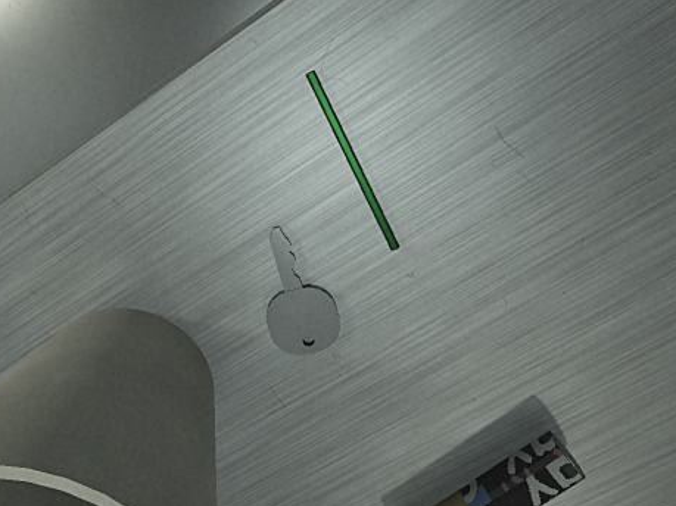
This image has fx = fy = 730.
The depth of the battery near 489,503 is 0.25 m.
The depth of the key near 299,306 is 0.24 m.
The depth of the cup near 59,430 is 0.15 m.
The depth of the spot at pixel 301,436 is 0.26 m.
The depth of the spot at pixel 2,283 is 0.23 m.
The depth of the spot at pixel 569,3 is 0.22 m.
